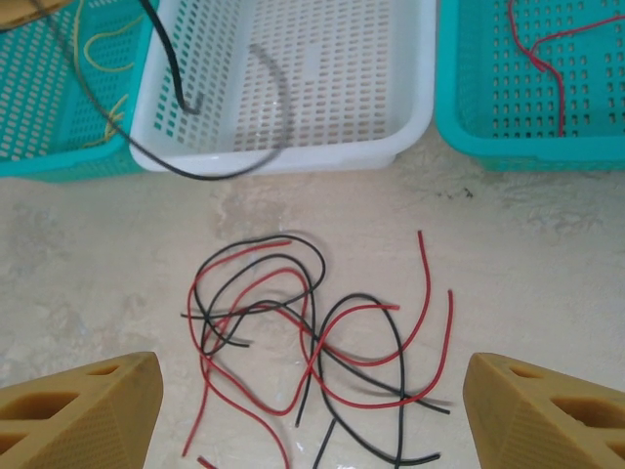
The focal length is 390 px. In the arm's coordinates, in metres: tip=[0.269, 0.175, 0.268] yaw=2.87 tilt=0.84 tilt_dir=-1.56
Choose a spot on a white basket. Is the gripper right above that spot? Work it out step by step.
White basket: at (354, 59)
Where the gripper would land: (405, 366)
Error right in the image ≈ -0.030 m
Error up in the image ≈ 0.318 m
Image right, in the arm's axes = (cos(yaw), sin(yaw)) = (cos(2.87), sin(2.87)) = (-0.963, 0.268)
Image up, in the arm's axes = (-sin(yaw), cos(yaw)) = (-0.268, -0.963)
Move = error right × image right + error up × image up = -0.030 × (-0.963, 0.268) + 0.318 × (-0.268, -0.963) = (-0.056, -0.314) m
Goal = tip + move = (0.269, 0.175) + (-0.056, -0.314) = (0.213, -0.139) m
Distance to move = √((-0.056)² + (-0.314)²) = 0.319 m
Lined up (within 0.02 m)? 0.319 ≥ 0.02, so no
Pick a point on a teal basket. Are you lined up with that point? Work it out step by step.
Teal basket: at (498, 107)
Where the gripper would land: (405, 366)
Error right in the image ≈ 0.102 m
Error up in the image ≈ 0.229 m
Image right, in the arm's axes = (cos(yaw), sin(yaw)) = (cos(2.87), sin(2.87)) = (-0.963, 0.268)
Image up, in the arm's axes = (-sin(yaw), cos(yaw)) = (-0.268, -0.963)
Move = error right × image right + error up × image up = 0.102 × (-0.963, 0.268) + 0.229 × (-0.268, -0.963) = (-0.160, -0.193) m
Goal = tip + move = (0.269, 0.175) + (-0.160, -0.193) = (0.109, -0.018) m
Distance to move = √((-0.160)² + (-0.193)²) = 0.251 m
Lined up (within 0.02 m)? 0.251 ≥ 0.02, so no
